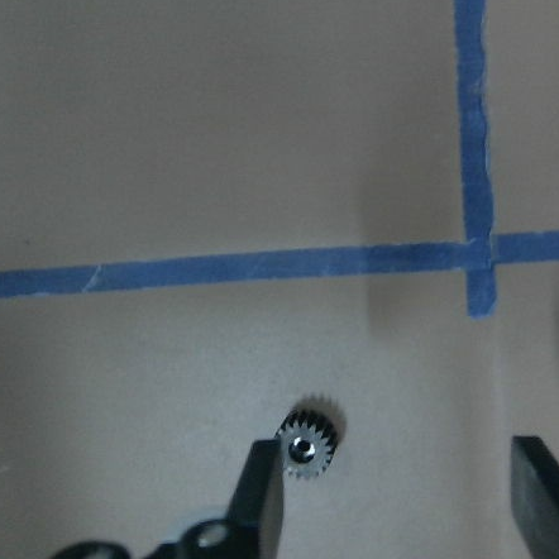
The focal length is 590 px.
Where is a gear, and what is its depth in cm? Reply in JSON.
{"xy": [307, 435], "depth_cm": 21.0}
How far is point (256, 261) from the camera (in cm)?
20.8
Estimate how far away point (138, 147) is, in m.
0.21
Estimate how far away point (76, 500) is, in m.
0.23
